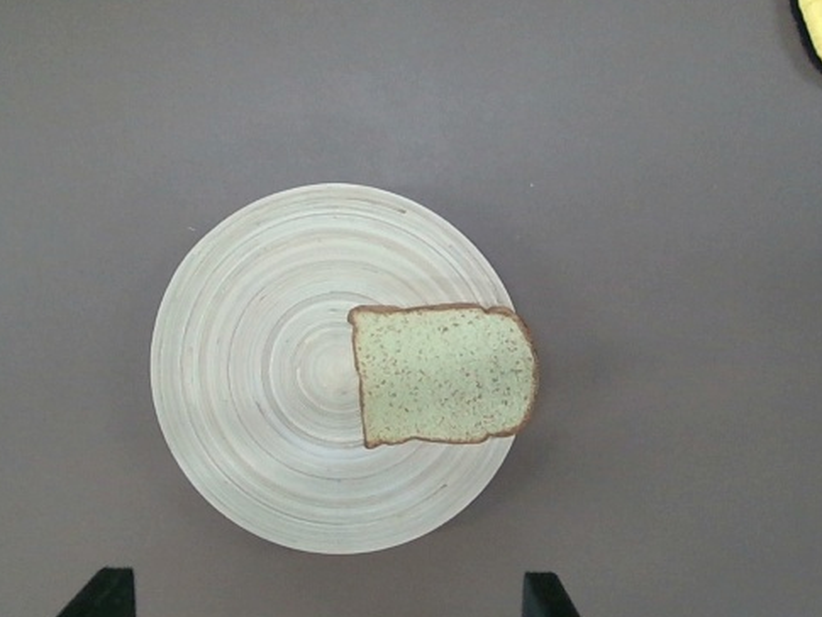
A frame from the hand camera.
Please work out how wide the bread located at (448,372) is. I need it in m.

Around 0.139m

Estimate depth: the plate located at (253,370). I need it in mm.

Around 546mm

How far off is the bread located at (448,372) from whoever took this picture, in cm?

Around 50.7cm

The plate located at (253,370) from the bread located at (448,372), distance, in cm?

Around 16.2cm

